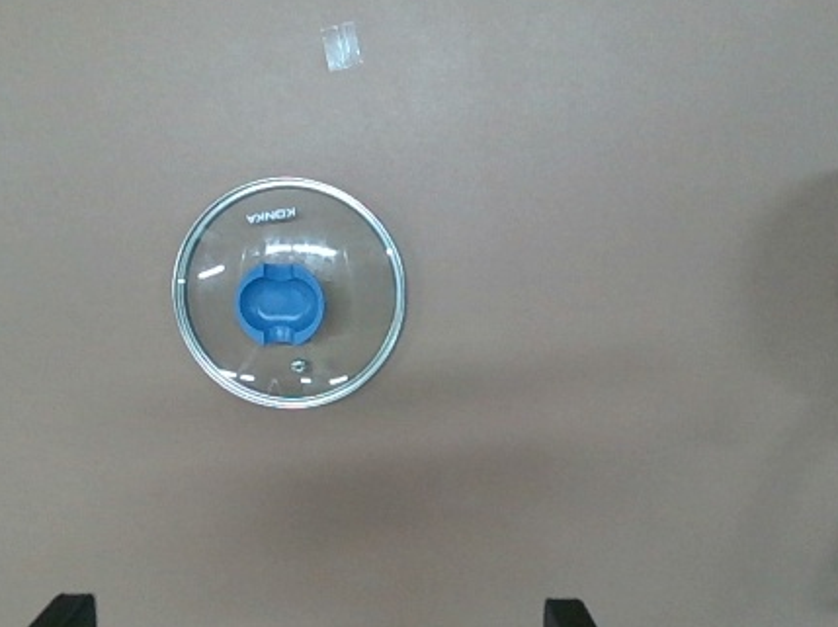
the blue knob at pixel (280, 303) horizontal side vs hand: left
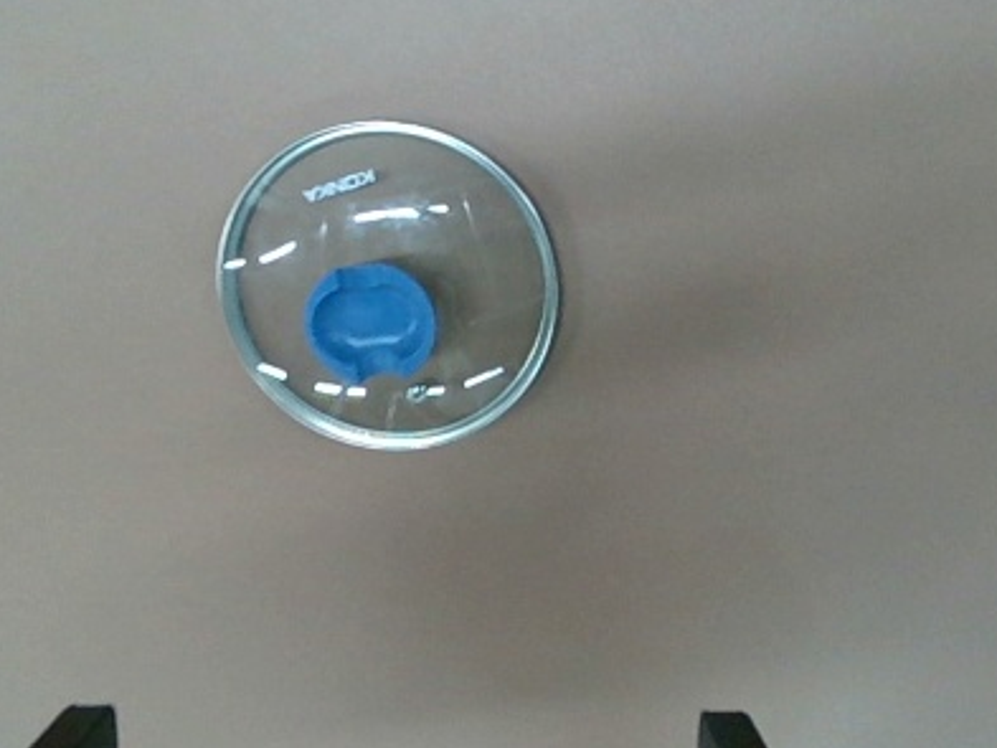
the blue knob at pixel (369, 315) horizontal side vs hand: left
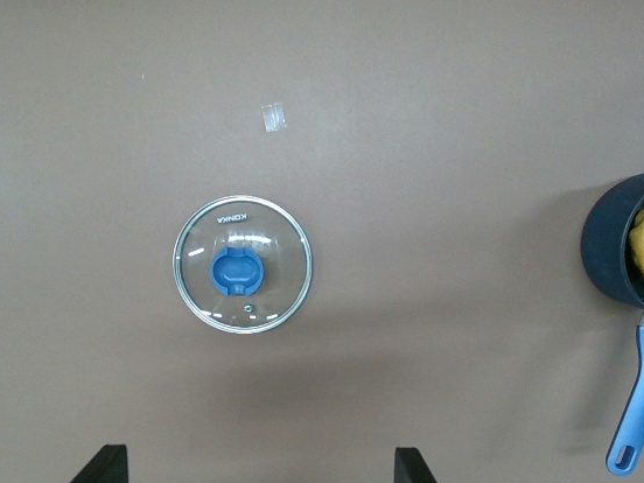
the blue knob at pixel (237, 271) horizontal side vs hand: left
